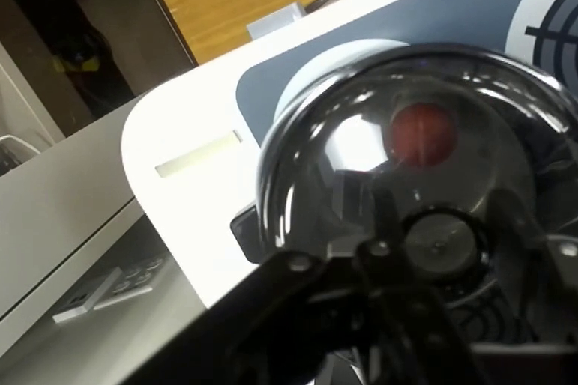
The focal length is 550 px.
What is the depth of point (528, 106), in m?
0.176
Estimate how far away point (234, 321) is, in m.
0.100
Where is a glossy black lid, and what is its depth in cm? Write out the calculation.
Location: (436, 126)
Edges: (412, 45), (450, 274)
Span in the image = sqrt((450 - 412)^2 + (274 - 45)^2) = 232 px
Actual span: about 7.4 cm
Distance = focal length * actual span / span in the image = 550 * 7.4 / 232 = 17.5 cm
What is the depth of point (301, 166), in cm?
18.8
